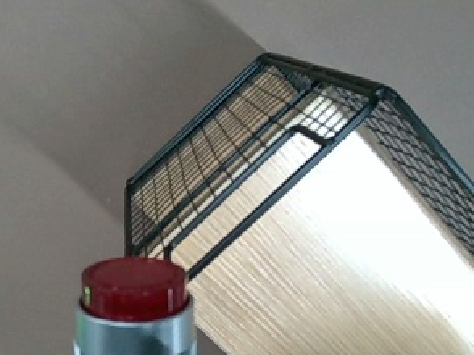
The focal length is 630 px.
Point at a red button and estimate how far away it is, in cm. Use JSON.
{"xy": [123, 288], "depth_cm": 13.1}
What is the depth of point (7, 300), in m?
0.546
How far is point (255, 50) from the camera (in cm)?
49.0
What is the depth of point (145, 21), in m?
0.479
